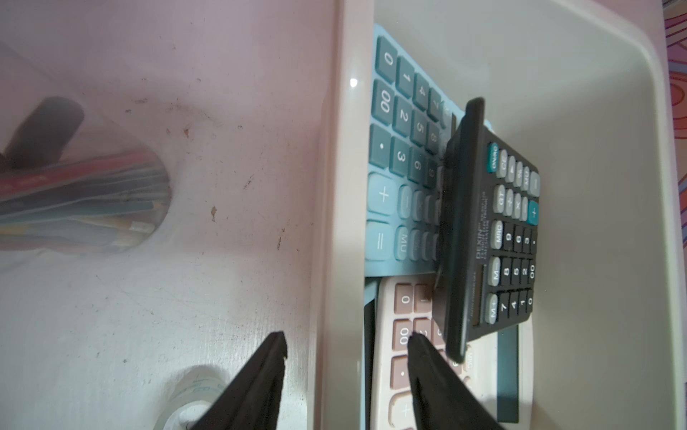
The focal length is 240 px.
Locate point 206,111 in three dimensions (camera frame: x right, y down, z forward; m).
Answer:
(-0.111, -0.075, 0.195)

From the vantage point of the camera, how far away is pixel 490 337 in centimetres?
19.4

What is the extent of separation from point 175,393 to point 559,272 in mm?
307

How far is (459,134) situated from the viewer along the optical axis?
0.435ft

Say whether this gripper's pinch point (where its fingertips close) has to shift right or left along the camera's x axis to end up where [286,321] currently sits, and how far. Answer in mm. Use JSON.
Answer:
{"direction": "left", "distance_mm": 50}

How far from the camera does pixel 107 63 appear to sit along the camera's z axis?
175 millimetres

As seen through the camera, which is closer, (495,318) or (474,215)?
(474,215)

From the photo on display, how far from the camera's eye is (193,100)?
192mm

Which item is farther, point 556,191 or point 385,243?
point 556,191

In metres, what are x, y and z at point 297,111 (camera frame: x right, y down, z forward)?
(-0.042, -0.085, 0.219)

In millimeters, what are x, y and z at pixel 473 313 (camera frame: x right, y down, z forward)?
(73, 54, 136)

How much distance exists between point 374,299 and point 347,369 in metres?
0.083

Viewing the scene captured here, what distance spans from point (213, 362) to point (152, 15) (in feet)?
0.841

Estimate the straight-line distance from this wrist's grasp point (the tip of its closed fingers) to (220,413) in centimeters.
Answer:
4.7

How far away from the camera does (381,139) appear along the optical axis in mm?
118

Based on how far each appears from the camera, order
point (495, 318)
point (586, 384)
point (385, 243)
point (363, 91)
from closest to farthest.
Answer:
1. point (363, 91)
2. point (385, 243)
3. point (495, 318)
4. point (586, 384)

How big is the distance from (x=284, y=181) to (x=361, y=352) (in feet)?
0.527

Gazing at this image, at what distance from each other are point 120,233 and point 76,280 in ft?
0.163

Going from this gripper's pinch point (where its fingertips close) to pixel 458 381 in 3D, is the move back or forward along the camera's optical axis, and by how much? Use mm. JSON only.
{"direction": "back", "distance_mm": 26}

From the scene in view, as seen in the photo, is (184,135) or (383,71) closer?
(383,71)

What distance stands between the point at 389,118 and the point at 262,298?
164mm

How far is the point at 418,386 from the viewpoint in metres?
0.082

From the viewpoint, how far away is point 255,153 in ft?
0.673

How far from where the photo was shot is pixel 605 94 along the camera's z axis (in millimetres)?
167

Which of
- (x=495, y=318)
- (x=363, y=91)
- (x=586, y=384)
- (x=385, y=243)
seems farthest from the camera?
(x=586, y=384)

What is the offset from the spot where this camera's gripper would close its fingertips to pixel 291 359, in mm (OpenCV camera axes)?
(-45, 68, 109)

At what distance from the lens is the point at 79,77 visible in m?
0.169
